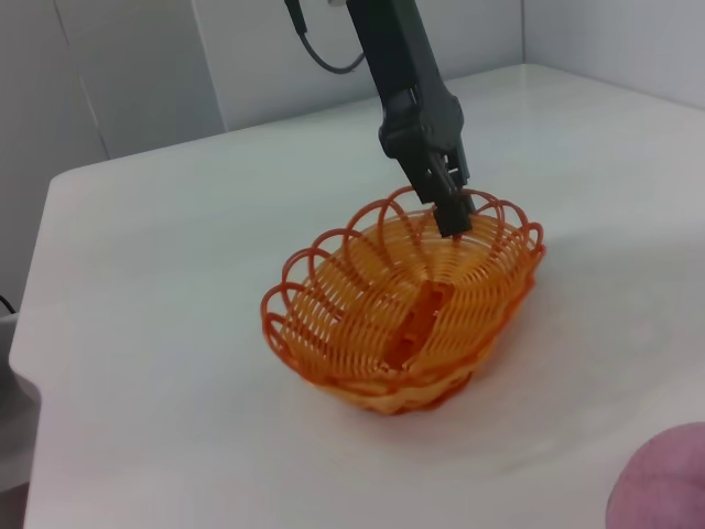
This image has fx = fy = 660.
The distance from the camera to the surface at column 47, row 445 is 328mm.
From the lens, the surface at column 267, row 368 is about 355mm away.
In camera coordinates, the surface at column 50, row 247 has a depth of 555mm.
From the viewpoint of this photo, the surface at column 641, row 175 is 496mm away.
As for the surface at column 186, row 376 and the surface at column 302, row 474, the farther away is the surface at column 186, row 376.
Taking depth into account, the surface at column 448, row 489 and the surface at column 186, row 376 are 163mm apart.
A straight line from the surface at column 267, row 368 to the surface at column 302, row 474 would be 83mm long.
